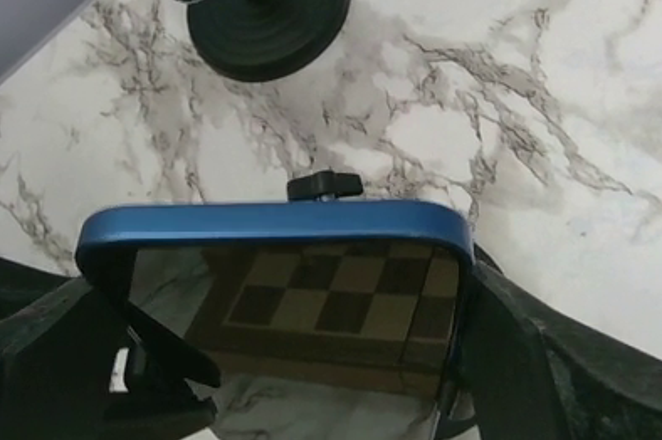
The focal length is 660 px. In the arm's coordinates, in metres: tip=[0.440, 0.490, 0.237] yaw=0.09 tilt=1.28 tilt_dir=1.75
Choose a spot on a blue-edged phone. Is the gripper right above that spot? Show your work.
Blue-edged phone: pixel (321, 306)
Going straight down, the gripper lands at: (290, 275)
Gap right in the image ≈ 0.010 m
Gap up in the image ≈ -0.011 m
Image right, in the arm's axes = (cos(yaw), sin(yaw)) = (cos(0.09), sin(0.09)) = (0.996, 0.090)
Image up, in the arm's axes = (-sin(yaw), cos(yaw)) = (-0.090, 0.996)
Move = gap right · image right + gap up · image up = 0.010 · (0.996, 0.090) + (-0.011) · (-0.090, 0.996) = (0.011, -0.010) m
New position = tip + move = (0.440, 0.490) + (0.011, -0.010) = (0.451, 0.480) m
Distance to move = √(0.011² + (-0.010)²) = 0.015 m
Lined up (within 0.02 m)? 0.015 < 0.02, so yes
